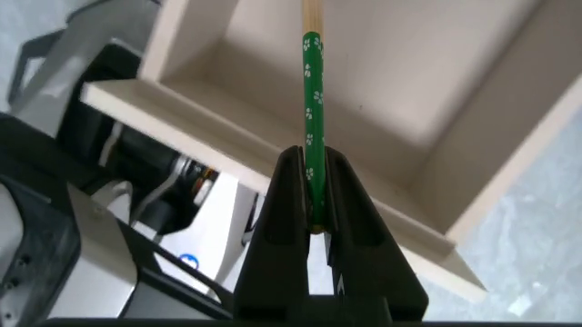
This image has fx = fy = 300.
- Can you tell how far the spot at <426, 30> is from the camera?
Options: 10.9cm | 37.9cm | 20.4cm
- 37.9cm
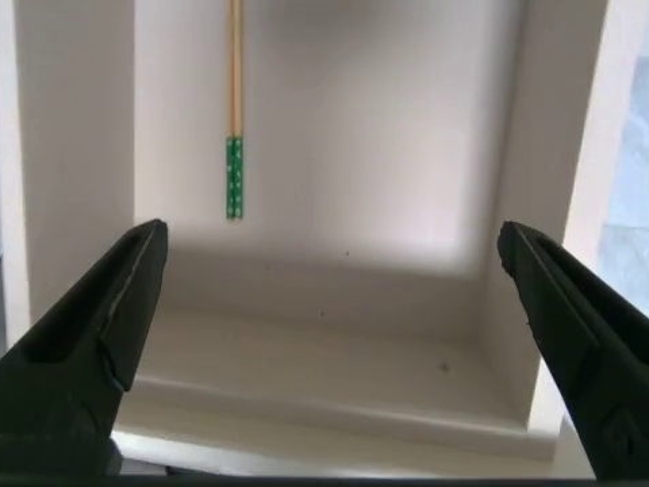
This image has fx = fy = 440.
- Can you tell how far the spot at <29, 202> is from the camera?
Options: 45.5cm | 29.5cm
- 29.5cm
